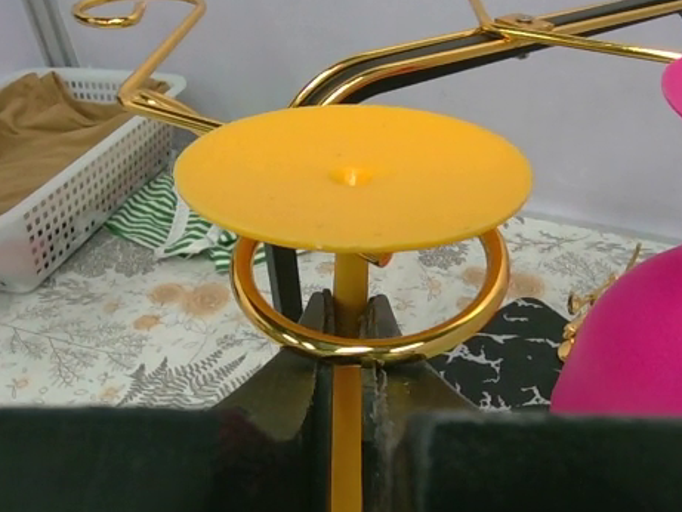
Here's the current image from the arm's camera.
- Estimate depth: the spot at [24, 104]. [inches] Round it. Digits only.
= 29
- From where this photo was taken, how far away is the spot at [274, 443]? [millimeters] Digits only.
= 44
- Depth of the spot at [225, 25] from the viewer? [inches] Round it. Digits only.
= 26
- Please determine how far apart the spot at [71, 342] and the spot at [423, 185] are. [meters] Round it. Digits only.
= 0.47
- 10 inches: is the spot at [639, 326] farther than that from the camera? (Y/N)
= N
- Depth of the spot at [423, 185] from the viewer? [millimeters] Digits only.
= 115
